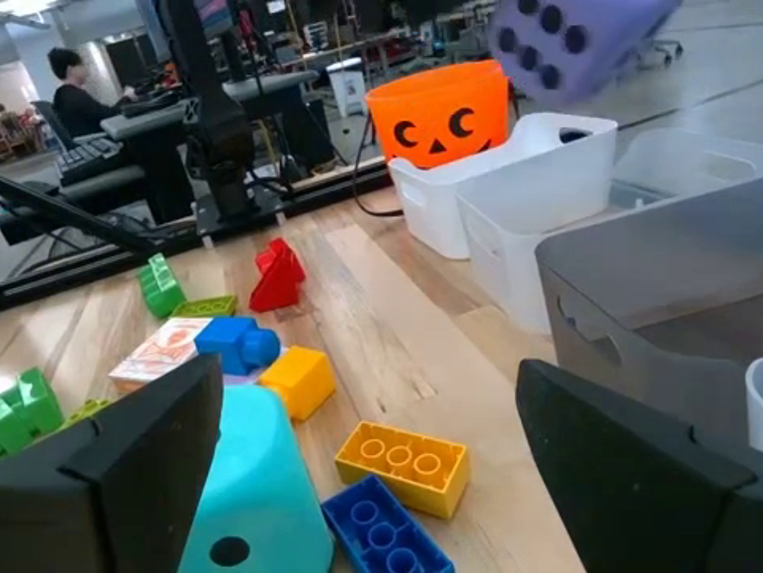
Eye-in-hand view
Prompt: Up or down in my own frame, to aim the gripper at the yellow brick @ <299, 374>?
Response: down

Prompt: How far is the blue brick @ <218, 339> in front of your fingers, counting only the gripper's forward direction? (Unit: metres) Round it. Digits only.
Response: 0.25

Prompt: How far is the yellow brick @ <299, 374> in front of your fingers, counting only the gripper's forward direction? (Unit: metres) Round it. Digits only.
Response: 0.21

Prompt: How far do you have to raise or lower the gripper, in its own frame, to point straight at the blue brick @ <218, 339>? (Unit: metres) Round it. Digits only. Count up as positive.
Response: -0.11

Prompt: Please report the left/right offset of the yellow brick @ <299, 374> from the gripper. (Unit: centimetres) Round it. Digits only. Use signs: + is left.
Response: +3

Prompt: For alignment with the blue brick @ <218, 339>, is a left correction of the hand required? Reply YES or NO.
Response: YES

